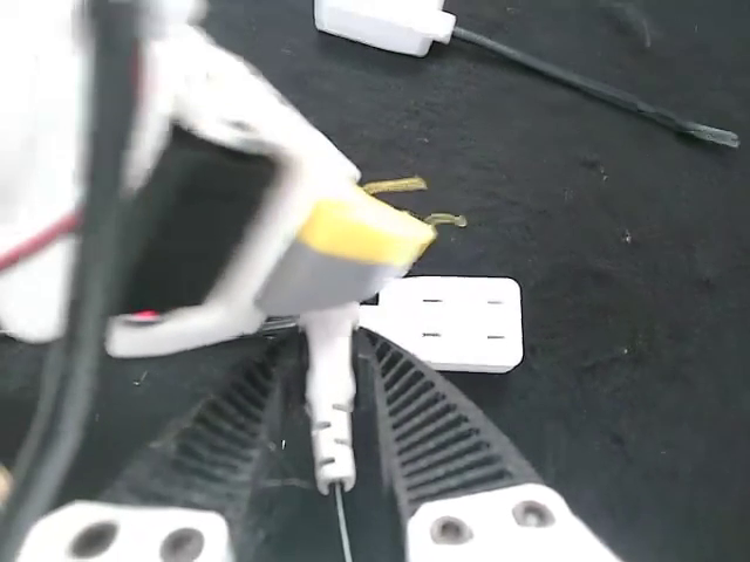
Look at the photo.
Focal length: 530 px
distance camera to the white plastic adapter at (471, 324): 0.178 m
